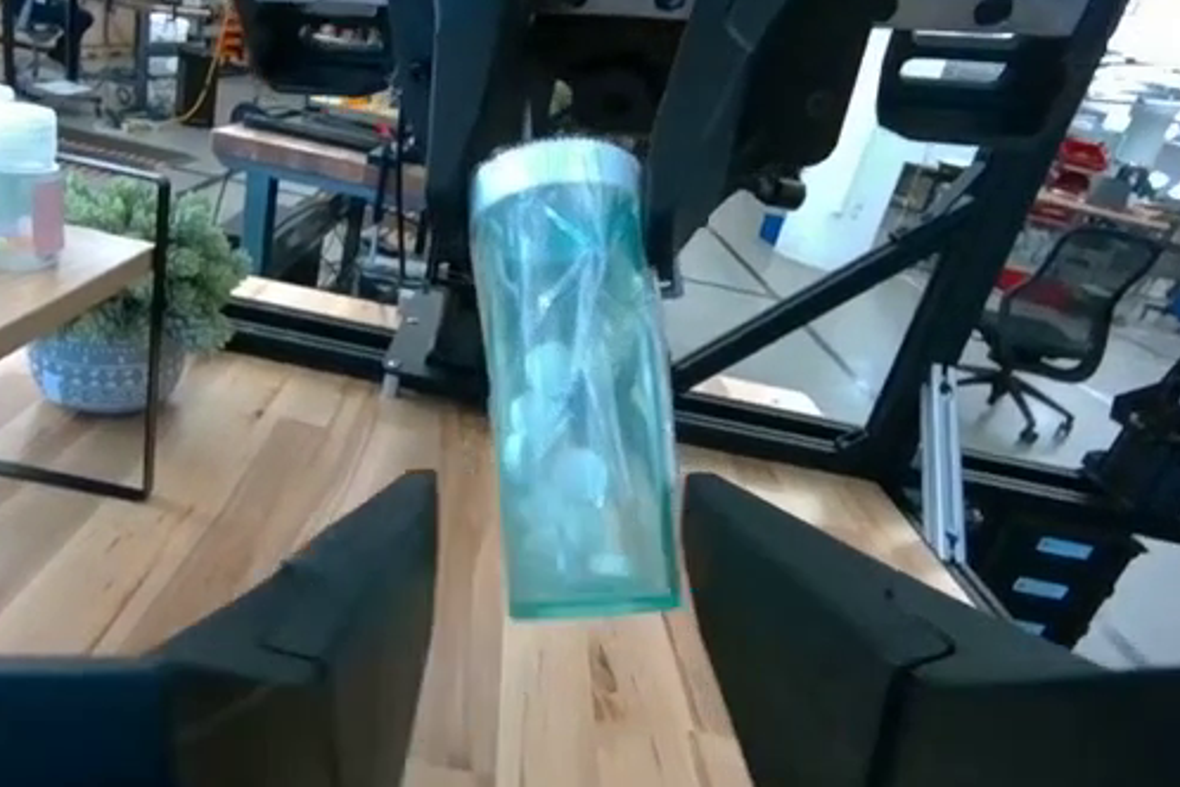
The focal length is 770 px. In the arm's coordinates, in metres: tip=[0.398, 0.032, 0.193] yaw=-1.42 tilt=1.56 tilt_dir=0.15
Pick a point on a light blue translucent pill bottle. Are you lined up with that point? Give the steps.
Light blue translucent pill bottle: at (569, 382)
Where the gripper would land if it went straight down: (576, 510)
Error right in the image ≈ -0.005 m
Error up in the image ≈ 0.001 m
Image right, in the arm's axes = (cos(yaw), sin(yaw)) = (cos(-1.42), sin(-1.42)) = (0.150, -0.989)
Image up, in the arm's axes = (-sin(yaw), cos(yaw)) = (0.989, 0.150)
Move = error right × image right + error up × image up = -0.005 × (0.150, -0.989) + 0.001 × (0.989, 0.150) = (0.000, 0.005) m
Goal = tip + move = (0.398, 0.032) + (0.000, 0.005) = (0.398, 0.037) m
Length of the move = √(0.000² + 0.005²) = 0.005 m
Lined up (within 0.02 m)? 0.005 < 0.02, so yes
